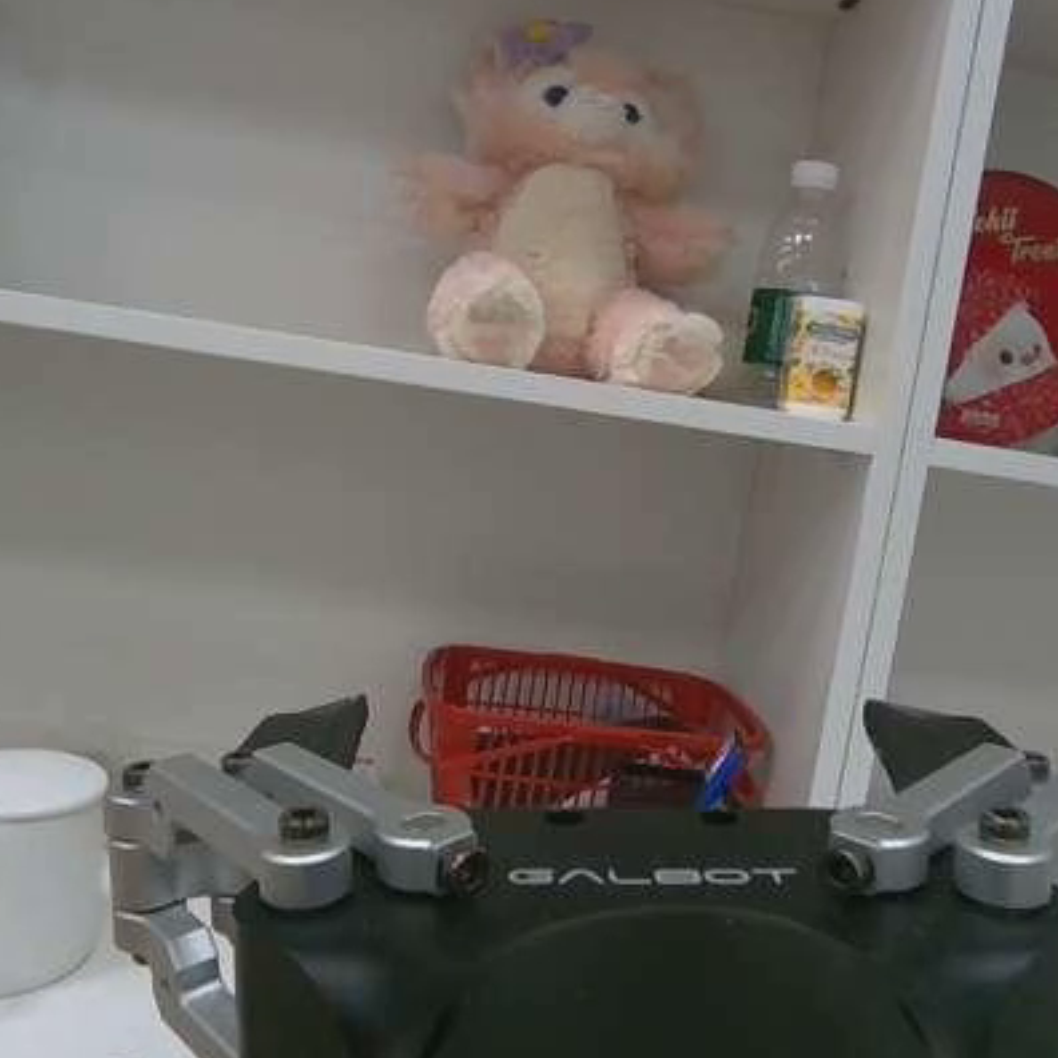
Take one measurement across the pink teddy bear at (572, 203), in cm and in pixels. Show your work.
True span ≈ 20.4 cm
Edge pixels: (419, 194), (699, 212)
Span in the image = √((699 − 419)² + (212 − 194)²) = 281 px
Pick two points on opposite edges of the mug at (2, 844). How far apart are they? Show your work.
True span ≈ 12.0 cm
Edge pixels: (2, 752), (2, 995)
Span in the image = 995 − 752 = 243 px
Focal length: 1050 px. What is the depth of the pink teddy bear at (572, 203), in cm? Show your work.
Depth = focal length × true span / span in the image = 1050 × 20.4 / 281 = 76.2 cm
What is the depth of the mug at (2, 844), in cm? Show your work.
Depth = focal length × true span / span in the image = 1050 × 12.0 / 243 = 51.9 cm
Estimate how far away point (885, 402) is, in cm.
65.4
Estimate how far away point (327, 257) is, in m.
0.836
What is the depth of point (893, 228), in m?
0.674
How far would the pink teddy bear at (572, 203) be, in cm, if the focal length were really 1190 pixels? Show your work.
Depth = focal length × true span / span in the image = 1190 × 20.4 / 281 = 86.4 cm
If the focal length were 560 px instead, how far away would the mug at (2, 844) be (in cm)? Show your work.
Depth = focal length × true span / span in the image = 560 × 12.0 / 243 = 27.7 cm
